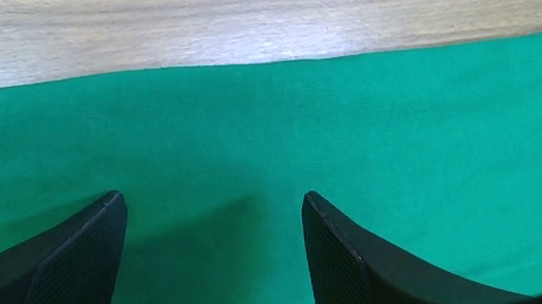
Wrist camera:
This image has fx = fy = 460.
sideways move to the green cloth @ (459, 151): 10cm right.
tool tip to the green cloth @ (459, 151) along axis: 4cm.
